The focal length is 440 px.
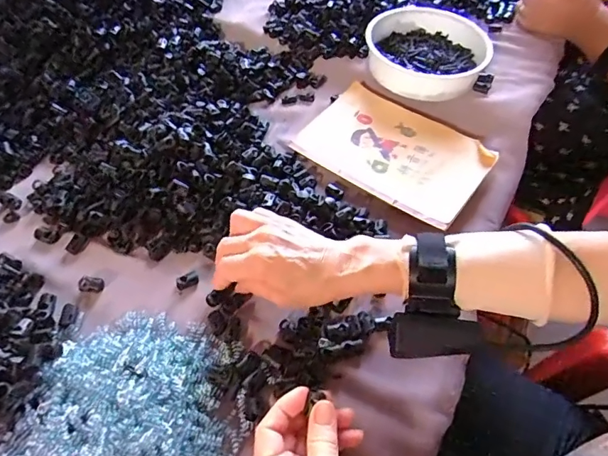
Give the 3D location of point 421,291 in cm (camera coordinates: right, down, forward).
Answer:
(9.4, 5.0, 35.1)

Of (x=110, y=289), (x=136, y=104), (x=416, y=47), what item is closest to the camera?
(x=110, y=289)

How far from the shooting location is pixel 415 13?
2.053ft

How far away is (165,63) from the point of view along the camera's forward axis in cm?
57.1

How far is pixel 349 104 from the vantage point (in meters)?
0.57

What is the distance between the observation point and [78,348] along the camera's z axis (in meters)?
0.38

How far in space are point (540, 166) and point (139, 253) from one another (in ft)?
2.19

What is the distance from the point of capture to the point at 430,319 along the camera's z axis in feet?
1.13

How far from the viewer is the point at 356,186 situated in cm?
49.2

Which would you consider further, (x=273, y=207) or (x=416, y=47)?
(x=416, y=47)

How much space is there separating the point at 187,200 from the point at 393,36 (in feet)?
1.33

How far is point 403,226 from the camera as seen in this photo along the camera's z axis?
46.7cm

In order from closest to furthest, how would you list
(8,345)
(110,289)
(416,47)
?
(8,345), (110,289), (416,47)

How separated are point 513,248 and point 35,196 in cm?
46.7

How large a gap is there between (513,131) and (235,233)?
381 millimetres

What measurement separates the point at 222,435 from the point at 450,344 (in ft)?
0.62

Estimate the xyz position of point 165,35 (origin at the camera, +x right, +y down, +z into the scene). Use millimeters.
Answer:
(-184, -259, 599)

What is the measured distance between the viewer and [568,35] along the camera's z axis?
64.1 centimetres

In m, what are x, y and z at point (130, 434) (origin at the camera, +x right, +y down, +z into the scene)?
(-0.124, 0.148, 0.331)

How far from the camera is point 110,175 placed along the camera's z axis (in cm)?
46.7

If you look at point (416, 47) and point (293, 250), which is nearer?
point (293, 250)

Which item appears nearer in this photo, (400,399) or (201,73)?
(400,399)

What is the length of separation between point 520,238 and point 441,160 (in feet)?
0.64
